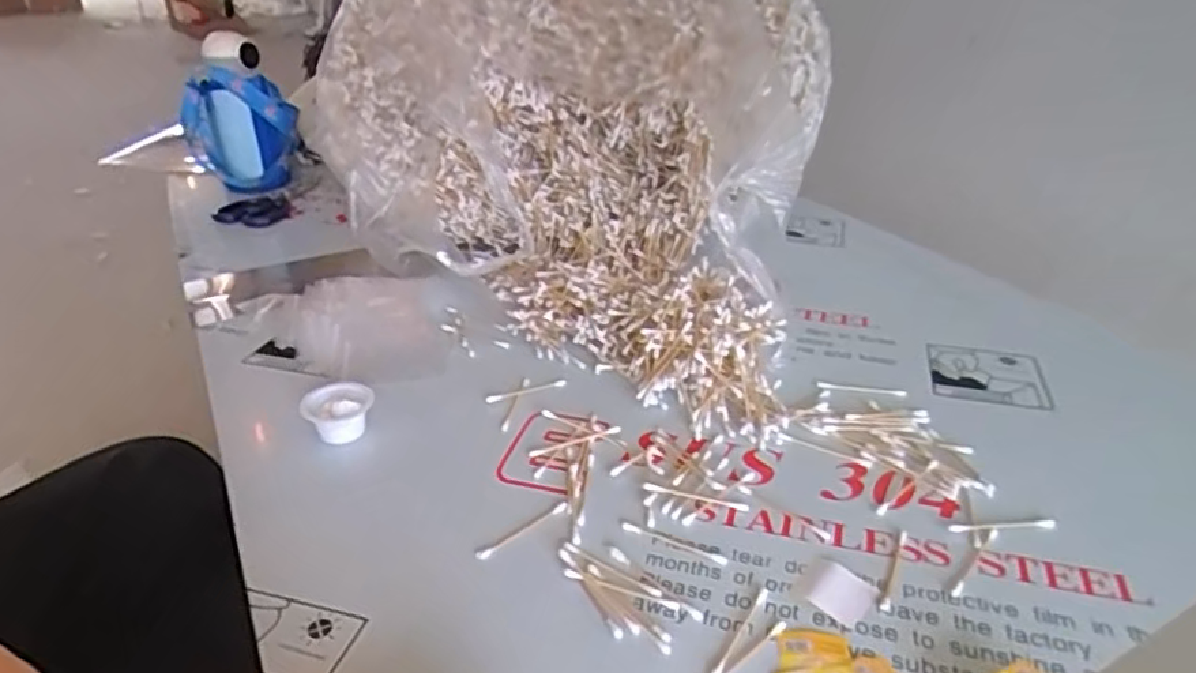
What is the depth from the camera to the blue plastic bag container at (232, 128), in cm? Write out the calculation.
Edges: (239, 73), (239, 193)
Actual size across the view ≈ 17.5 cm
Size in pixels = 193 − 73 = 120 px
Focal length ≈ 770 px
Distance = focal length × actual size ÷ size in pixels = 770 × 17.5 ÷ 120 = 112.3 cm
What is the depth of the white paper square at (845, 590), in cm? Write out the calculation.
Edges: (805, 573), (868, 613)
Actual size across the view ≈ 4.5 cm
Size in pixels = √((868 − 805)² + (613 − 573)²) = 75 px
Distance = focal length × actual size ÷ size in pixels = 770 × 4.5 ÷ 75 = 46.2 cm
